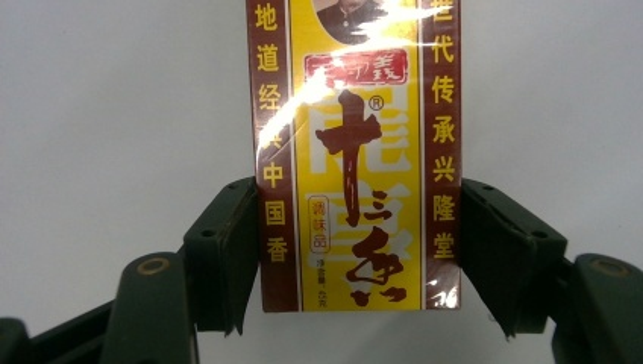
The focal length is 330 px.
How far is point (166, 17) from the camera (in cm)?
11.6
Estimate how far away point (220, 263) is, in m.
0.064
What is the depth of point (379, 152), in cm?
8.4
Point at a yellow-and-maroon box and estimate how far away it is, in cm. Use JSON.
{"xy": [355, 88], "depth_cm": 8.3}
